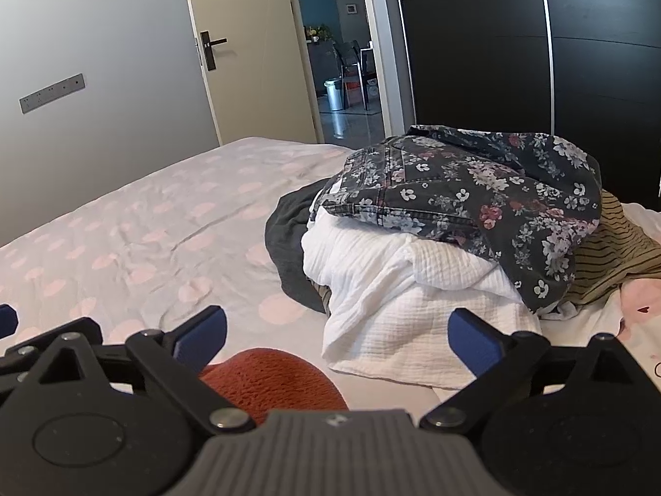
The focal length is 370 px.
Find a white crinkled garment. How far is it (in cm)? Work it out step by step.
Location: (395, 285)
Edge pixels: (394, 382), (434, 241)
Size in the image = √((434 − 394)² + (382 − 241)²) = 147 px
Real size ≈ 18.0 cm
Depth = focal length × real size / size in the image = 370 × 18.0 / 147 = 45.3 cm
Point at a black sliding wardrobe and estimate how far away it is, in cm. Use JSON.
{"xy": [567, 39], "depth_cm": 117.6}
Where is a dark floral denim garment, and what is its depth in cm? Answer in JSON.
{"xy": [474, 192], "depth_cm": 45.9}
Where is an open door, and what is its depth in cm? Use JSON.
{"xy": [237, 29], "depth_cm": 208.4}
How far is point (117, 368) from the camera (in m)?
0.08
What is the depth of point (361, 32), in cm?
437.1
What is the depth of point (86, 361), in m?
0.07
